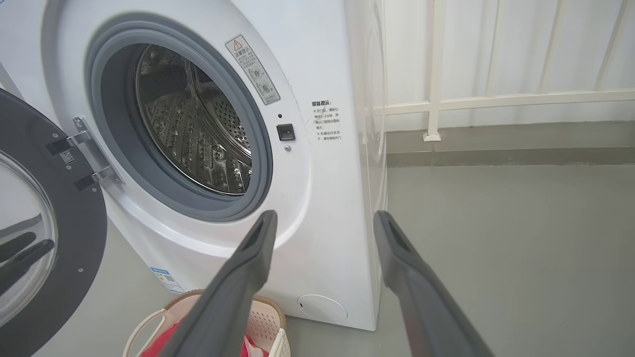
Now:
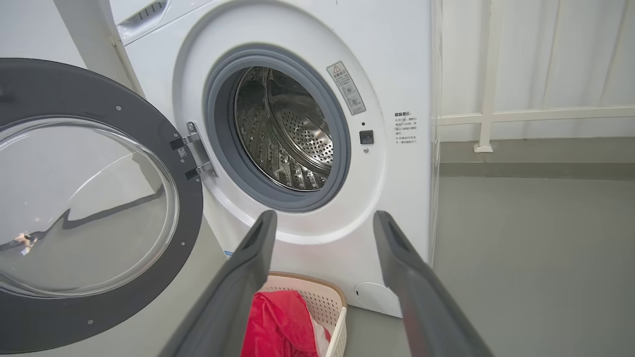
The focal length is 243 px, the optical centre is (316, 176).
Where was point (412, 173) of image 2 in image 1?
[340, 175]
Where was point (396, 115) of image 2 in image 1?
[313, 104]
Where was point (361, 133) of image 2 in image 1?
[279, 127]
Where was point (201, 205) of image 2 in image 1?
[103, 218]
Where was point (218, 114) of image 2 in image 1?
[110, 106]
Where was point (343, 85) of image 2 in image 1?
[248, 66]
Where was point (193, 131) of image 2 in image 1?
[82, 128]
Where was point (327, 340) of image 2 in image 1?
out of view
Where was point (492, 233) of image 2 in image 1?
[441, 223]
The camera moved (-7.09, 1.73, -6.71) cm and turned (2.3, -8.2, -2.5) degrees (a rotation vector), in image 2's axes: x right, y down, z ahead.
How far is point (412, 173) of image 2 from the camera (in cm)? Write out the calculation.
Same point in image 1: (340, 175)
Lens distortion: small
Corrected for the turn = (340, 175) rotated by (-2.3, 8.2, 2.5) degrees = (376, 187)
Shift in x = 376 - 412 = -36 px
Pixels from centre = 376 - 316 = 60 px
Depth = (focal length * move right - pixels from centre * move ahead) / shift = (243 * (-7.09) - 60 * (-6.71)) / (-36) = (-1722.87 - (-402.6)) / (-36) = -1320.27 / (-36) = 36.7 cm
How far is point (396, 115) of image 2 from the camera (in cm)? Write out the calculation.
Same point in image 1: (313, 104)
Lens distortion: small
Corrected for the turn = (313, 104) rotated by (-2.3, 8.2, 2.5) degrees = (351, 115)
Shift in x = 351 - 396 = -45 px
Pixels from centre = 351 - 316 = 35 px
Depth = (focal length * move right - pixels from centre * move ahead) / shift = (243 * (-7.09) - 35 * (-6.71)) / (-45) = (-1722.87 - (-234.85)) / (-45) = -1488.02 / (-45) = 33.1 cm
